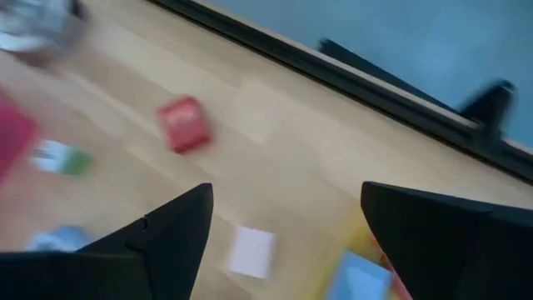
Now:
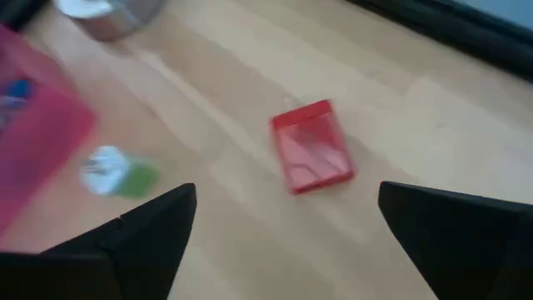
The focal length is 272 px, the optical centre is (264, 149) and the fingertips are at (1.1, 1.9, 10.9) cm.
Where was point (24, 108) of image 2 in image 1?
out of view
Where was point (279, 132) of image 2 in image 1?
[161, 116]
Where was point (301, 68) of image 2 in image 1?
[177, 75]
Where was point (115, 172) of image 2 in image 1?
[61, 157]
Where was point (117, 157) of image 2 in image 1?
[60, 147]
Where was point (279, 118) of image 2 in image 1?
[160, 108]
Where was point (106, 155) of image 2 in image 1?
[51, 146]
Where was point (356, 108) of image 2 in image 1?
[213, 98]
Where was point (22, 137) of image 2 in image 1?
out of view
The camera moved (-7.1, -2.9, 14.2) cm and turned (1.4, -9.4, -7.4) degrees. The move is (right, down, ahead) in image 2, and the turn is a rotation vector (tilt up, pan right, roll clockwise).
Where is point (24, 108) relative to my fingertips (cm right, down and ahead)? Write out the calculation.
Same point in image 1: out of view, so can't triangulate
Estimated depth ≈ 21.8 cm
Right of the camera ≈ -19.5 cm
Down from the camera ≈ -3.3 cm
From the fingertips = (right, down, depth) - fingertips = (-19.5, -3.3, 21.8) - (1.1, 1.9, 10.9) = (-20.6, -5.2, 10.9) cm
Between the fingers? no
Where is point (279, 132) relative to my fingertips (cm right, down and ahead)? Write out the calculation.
Same point in image 1: (161, 116)
Lens distortion: small
Corrected for the turn = (161, 116) rotated by (-1.4, 9.4, 7.4) degrees = (214, 114)
Shift in x = 214 - 279 = -65 px
Pixels from centre = 214 - 264 = -50 px
Depth = (focal length · move right - pixels from centre · move ahead) / shift = (272 · (-7.1) - (-50) · 14.2) / (-65) = (-1931.2 - (-710)) / (-65) = -1221.2 / (-65) = 18.8 cm
Right of the camera = (x - centre x) · depth / focal length = (279 - 264) · 18.8 / 272 = 1.0 cm
Down from the camera = (y - centre y) · depth / focal length = (132 - 149) · 18.8 / 272 = -1.2 cm
From the fingertips = (right, down, depth) - fingertips = (1.0, -1.2, 18.8) - (1.1, 1.9, 10.9) = (-0.1, -3.1, 7.9) cm
Between the fingers? no
